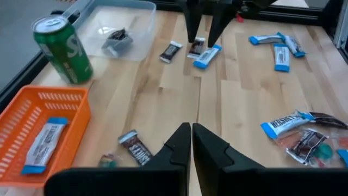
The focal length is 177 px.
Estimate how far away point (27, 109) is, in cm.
29.4
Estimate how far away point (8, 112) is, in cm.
26.5
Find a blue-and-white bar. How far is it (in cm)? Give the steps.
Pixel: (44, 142)
Edges: (34, 141), (53, 151)
Apparent size = √((53 − 34)² + (151 − 141)²) = 21 px
Actual size ≈ 3.4 cm
Distance = focal length × actual size ÷ apparent size = 177 × 3.4 ÷ 21 = 28.7 cm
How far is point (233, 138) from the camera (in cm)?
30.8
